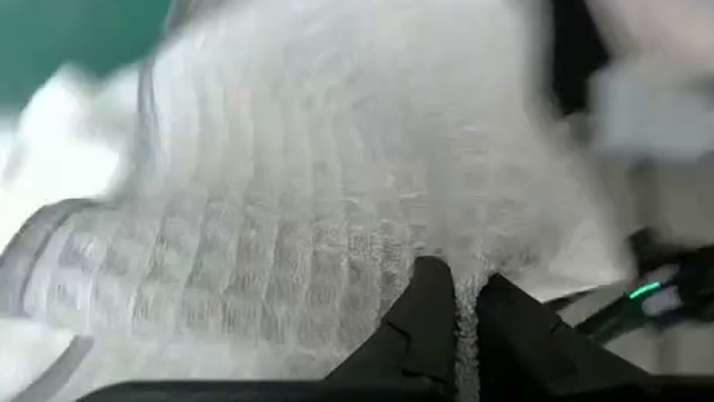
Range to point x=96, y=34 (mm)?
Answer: Maybe 259 millimeters.
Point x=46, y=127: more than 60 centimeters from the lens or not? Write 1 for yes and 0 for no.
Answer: 0
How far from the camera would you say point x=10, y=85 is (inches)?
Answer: Close to 9.6 inches.
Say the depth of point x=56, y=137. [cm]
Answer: Close to 23.9 centimeters.
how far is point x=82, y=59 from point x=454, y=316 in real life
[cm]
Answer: Roughly 24.9 centimeters.
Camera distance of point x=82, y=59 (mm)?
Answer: Roughly 257 millimeters.
